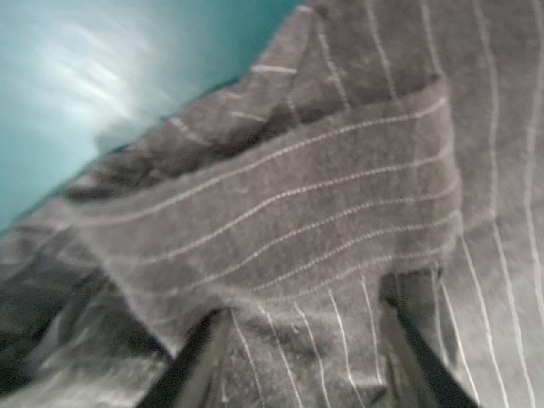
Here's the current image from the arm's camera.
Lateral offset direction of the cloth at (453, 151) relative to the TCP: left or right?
right
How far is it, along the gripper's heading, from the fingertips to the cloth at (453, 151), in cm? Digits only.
1.2
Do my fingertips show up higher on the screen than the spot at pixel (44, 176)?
no
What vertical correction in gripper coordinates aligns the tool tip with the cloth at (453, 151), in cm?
5.4 up
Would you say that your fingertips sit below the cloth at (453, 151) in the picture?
yes
